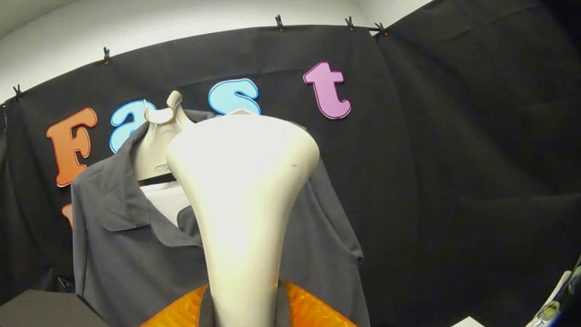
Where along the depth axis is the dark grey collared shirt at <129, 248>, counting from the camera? Roughly 29 centimeters from the viewpoint.
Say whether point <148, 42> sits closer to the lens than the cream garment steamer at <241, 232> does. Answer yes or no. No.
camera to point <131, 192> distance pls Around 29 centimeters.
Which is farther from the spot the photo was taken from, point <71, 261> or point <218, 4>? Point <218, 4> sits farther back.
